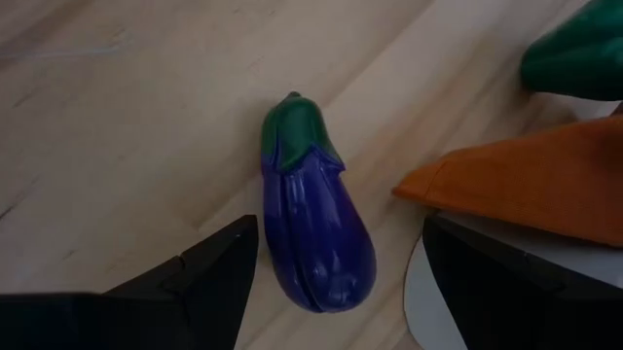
How far is the toy eggplant seen at <313, 223> from the end effector fingertips in millimeters? Digits only.
20

